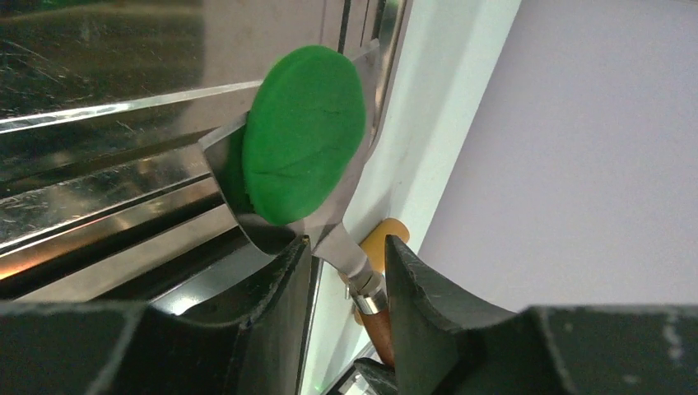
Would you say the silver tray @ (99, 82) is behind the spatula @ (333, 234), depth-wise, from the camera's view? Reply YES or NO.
NO
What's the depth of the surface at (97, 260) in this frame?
155 millimeters
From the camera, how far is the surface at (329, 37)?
214 millimeters
